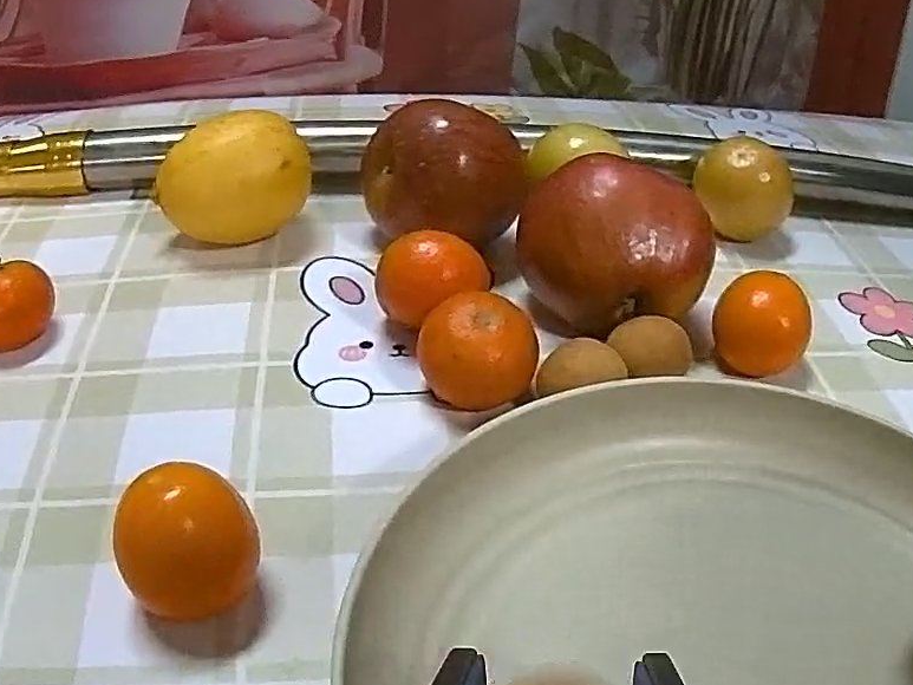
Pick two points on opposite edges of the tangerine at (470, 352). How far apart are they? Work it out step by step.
Actual size ≈ 3.7 cm
Edge pixels: (422, 372), (534, 327)
Size in pixels = √((534 - 422)² + (372 - 327)²) = 121 px
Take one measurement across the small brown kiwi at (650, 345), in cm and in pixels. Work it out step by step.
Actual size ≈ 2.8 cm
Edge pixels: (610, 347), (691, 343)
Size in pixels = √((691 - 610)² + (347 - 343)²) = 81 px
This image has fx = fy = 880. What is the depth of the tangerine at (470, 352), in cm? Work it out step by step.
Depth = focal length · actual size / size in pixels = 880 · 3.7 / 121 = 26.9 cm
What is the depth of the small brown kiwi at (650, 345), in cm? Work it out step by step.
Depth = focal length · actual size / size in pixels = 880 · 2.8 / 81 = 30.4 cm
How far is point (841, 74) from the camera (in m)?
0.764
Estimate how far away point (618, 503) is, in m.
0.241
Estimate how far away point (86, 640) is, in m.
0.192
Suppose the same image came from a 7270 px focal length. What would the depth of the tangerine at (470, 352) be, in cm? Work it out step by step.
Depth = focal length · actual size / size in pixels = 7270 · 3.7 / 121 = 222.3 cm
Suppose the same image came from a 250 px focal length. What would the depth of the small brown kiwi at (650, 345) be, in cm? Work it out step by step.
Depth = focal length · actual size / size in pixels = 250 · 2.8 / 81 = 8.6 cm
